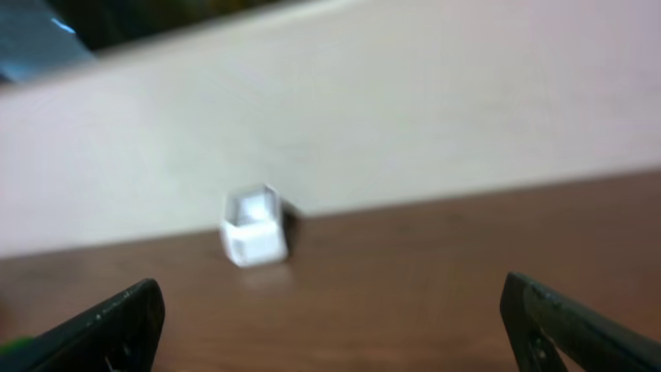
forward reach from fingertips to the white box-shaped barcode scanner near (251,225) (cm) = 37
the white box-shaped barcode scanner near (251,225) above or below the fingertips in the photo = above
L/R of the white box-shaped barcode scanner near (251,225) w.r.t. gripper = left
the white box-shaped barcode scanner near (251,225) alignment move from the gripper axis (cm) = left by 12, down by 20
